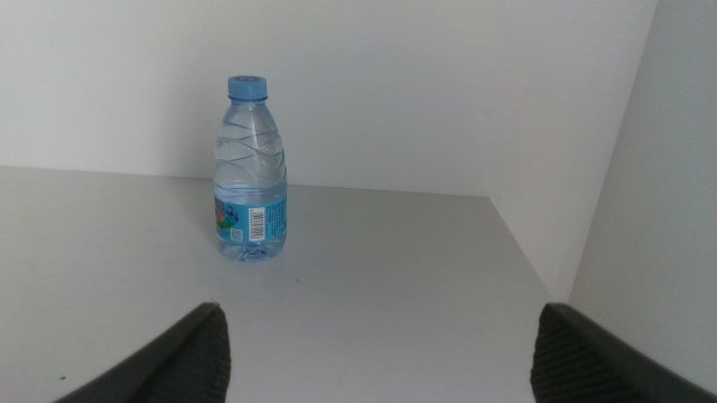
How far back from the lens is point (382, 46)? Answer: Around 0.595 metres
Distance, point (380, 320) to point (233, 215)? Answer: Around 0.165 metres
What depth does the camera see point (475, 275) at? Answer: Around 0.502 metres
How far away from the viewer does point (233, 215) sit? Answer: Around 0.468 metres
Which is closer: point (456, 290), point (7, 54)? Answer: Point (456, 290)
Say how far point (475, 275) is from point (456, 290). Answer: Around 0.038 metres
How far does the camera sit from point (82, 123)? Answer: Around 0.634 metres
